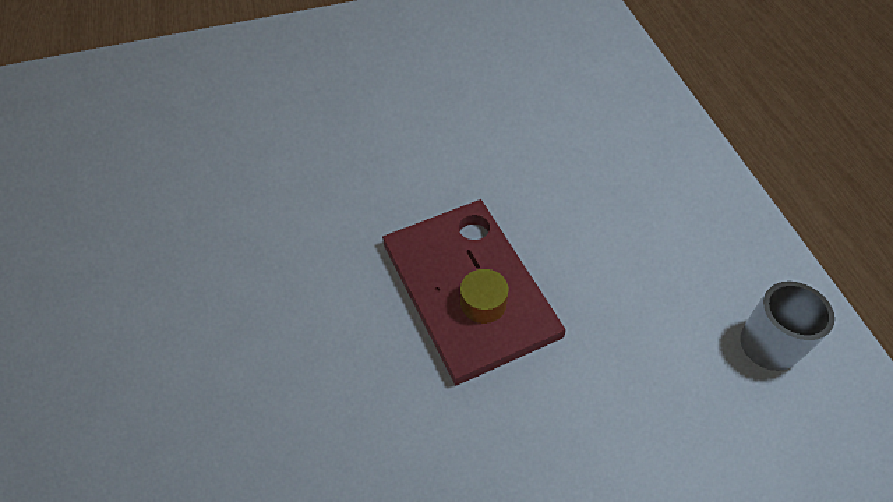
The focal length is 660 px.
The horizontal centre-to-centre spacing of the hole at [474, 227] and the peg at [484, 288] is 9.4 cm.
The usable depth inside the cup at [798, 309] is 6.3 cm.
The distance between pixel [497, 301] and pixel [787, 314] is 27.9 cm.
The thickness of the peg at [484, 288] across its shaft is 4.6 cm.
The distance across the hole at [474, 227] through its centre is 3.4 cm.
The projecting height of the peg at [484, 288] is 2.7 cm.
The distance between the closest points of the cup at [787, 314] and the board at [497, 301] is 16.9 cm.
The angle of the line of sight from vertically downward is 35 deg.
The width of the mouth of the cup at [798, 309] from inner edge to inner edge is 5.0 cm.
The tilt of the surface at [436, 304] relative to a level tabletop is 0 deg.
